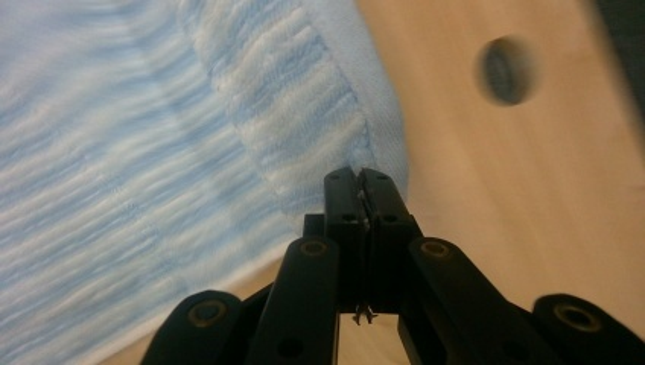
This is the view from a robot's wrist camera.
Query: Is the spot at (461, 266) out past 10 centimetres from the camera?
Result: No.
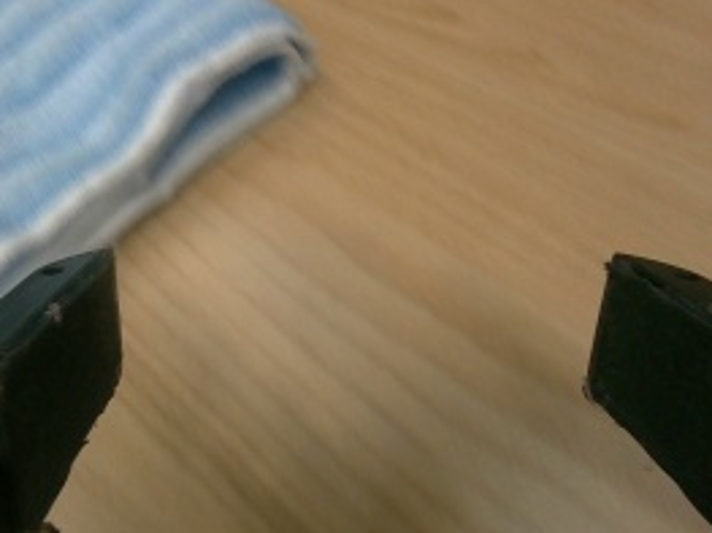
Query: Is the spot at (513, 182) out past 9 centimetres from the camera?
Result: Yes.
